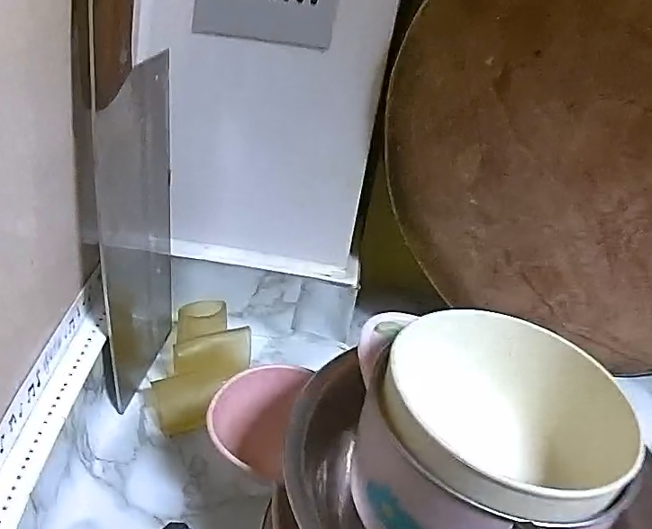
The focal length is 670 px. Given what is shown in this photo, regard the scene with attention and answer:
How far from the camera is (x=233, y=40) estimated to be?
0.377 metres

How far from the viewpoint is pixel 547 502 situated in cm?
21.1

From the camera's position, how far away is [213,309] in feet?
1.364

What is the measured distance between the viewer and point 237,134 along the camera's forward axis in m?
0.405

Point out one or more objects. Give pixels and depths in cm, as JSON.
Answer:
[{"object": "marble counter", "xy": [108, 459], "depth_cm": 34.8}, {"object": "round wooden board", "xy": [639, 126], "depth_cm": 37.7}]

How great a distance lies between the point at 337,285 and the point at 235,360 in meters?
0.083

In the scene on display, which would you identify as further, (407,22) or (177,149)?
(177,149)

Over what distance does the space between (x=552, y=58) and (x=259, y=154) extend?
183 millimetres

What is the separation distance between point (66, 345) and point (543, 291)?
0.308 m

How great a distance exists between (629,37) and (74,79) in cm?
29.5

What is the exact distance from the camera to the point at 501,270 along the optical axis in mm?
438

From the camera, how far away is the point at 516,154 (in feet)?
1.286

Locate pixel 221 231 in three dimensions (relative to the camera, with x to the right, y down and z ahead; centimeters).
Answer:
(-6.8, -2.2, 43.9)

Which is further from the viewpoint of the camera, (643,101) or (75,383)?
(643,101)

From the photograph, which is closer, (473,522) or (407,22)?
(473,522)

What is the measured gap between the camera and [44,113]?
0.267 meters

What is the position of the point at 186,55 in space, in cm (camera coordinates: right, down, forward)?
(-8.2, -12.5, 38.1)

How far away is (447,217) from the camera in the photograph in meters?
0.417
